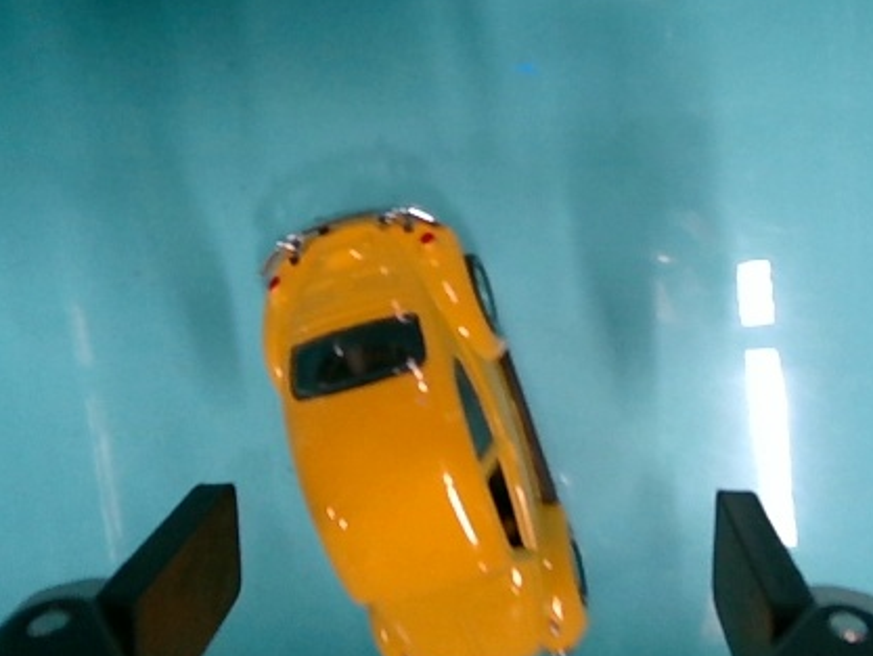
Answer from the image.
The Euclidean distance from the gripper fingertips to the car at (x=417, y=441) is 3 centimeters.
